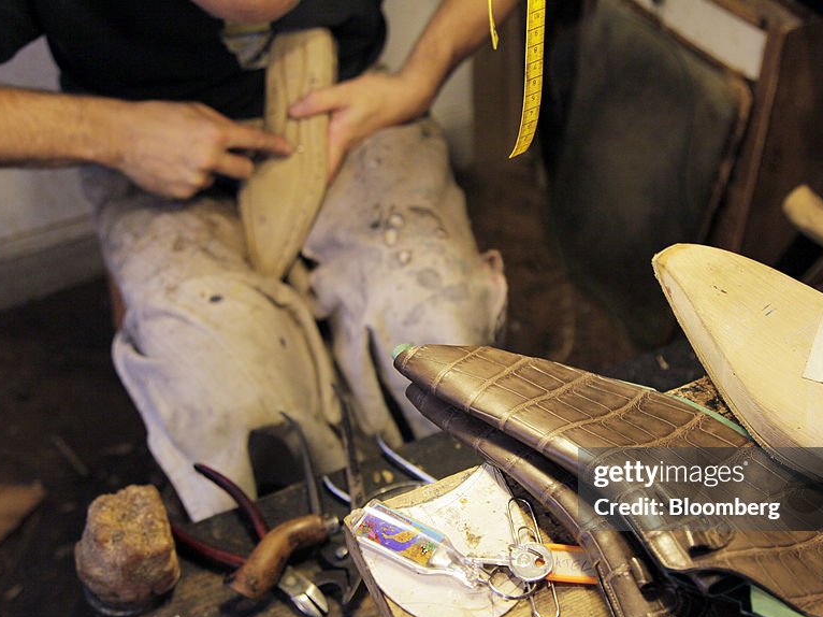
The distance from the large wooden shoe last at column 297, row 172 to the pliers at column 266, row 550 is 0.43 meters.
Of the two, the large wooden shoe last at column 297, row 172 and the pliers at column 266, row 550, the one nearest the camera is the pliers.
